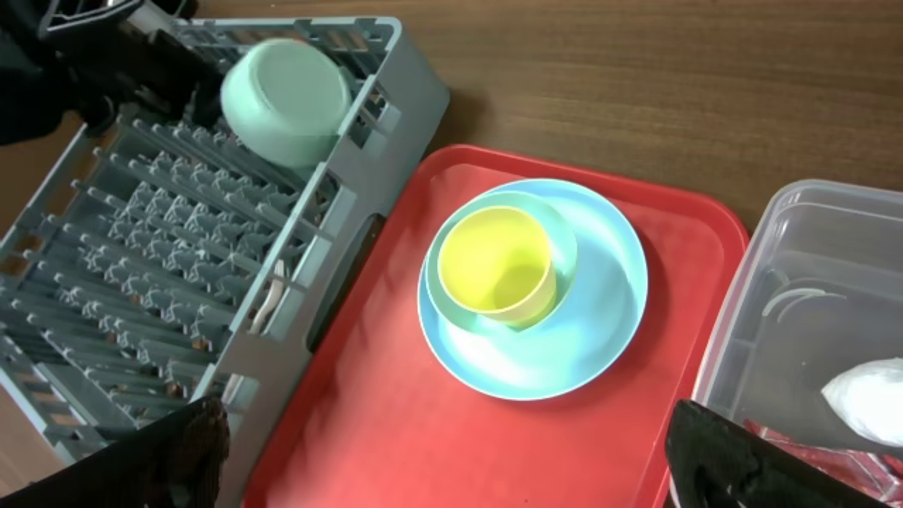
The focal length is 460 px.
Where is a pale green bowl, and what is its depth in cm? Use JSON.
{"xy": [287, 103], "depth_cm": 40.1}
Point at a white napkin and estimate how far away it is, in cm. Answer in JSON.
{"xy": [868, 395], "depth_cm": 24.3}
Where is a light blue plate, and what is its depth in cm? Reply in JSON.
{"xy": [593, 325], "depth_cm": 34.4}
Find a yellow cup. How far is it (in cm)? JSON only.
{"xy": [493, 264], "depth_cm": 35.2}
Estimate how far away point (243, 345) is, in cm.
37.2
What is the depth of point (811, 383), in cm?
27.9
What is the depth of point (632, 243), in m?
0.343
